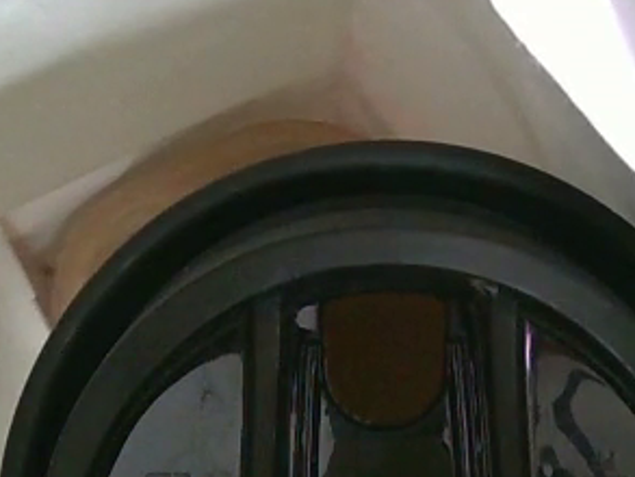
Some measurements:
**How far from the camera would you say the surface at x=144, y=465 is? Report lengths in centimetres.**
8.5 cm

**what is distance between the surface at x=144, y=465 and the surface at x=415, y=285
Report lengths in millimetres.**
32 mm

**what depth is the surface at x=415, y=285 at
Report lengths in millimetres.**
85 mm

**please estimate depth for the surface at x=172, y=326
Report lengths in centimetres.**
8.4 cm

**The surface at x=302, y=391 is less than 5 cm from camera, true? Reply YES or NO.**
NO

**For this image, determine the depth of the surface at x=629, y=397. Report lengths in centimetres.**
8.3 cm

